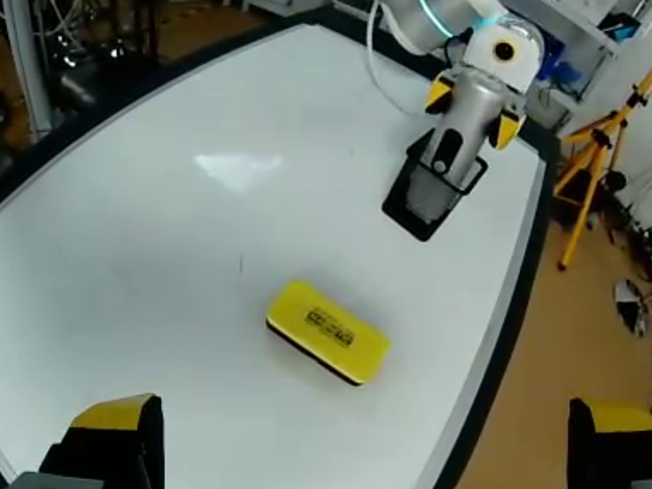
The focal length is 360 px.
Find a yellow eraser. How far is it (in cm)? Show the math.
Position in the image: (347, 345)
Edge pixels: (275, 297), (380, 368)
Apparent span = sqrt((380 - 275)**2 + (368 - 297)**2) = 127 px
Real span ~ 11.2 cm
Depth = focal length * real span / apparent span = 360 * 11.2 / 127 = 31.7 cm
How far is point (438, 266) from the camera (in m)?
0.42
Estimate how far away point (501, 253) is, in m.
0.46
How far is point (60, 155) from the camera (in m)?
0.34
